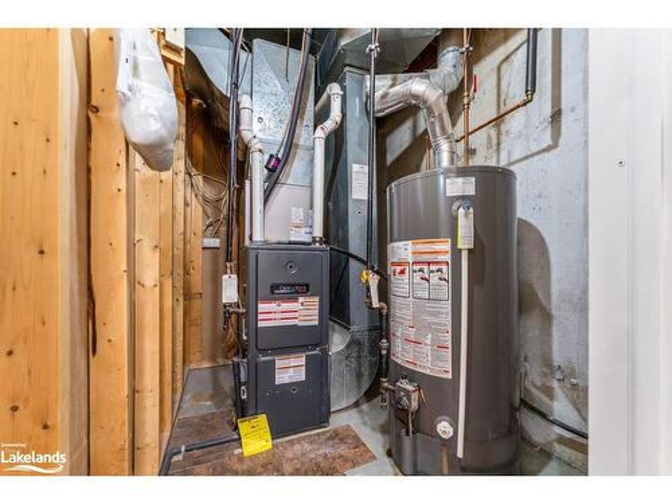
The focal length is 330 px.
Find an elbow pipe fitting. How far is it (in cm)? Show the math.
Position in the image: (428, 101)
Opposite edges: (422, 73), (442, 167)
Apparent size = √((442 - 422)² + (167 - 73)²) = 96 px
Real size ≈ 45.5 cm
Distance from the camera = focal length × real size / apparent size = 330 × 45.5 / 96 = 156.4 cm
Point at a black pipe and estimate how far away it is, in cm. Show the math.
Position in the image: (372, 149)
Opposite edges: (370, 268), (372, 28)
Apparent size = √((372 - 370)² + (268 - 28)²) = 240 px
Real size ≈ 111.5 cm
Distance from the camera = focal length × real size / apparent size = 330 × 111.5 / 240 = 153.3 cm
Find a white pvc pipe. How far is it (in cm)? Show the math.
Position in the image: (463, 351)
Opposite edges: (460, 456), (465, 249)
Apparent size = √((465 - 460)² + (456 - 249)²) = 207 px
Real size ≈ 69.8 cm
Distance from the camera = focal length × real size / apparent size = 330 × 69.8 / 207 = 111.3 cm
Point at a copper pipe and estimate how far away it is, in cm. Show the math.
Position in the image: (465, 96)
Opposite edges: (465, 165), (467, 28)
Apparent size = √((467 - 465)² + (165 - 28)²) = 137 px
Real size ≈ 57.7 cm
Distance from the camera = focal length × real size / apparent size = 330 × 57.7 / 137 = 139.0 cm
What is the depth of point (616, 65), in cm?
68.5
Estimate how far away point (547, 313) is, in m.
1.36
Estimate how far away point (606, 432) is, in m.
0.69
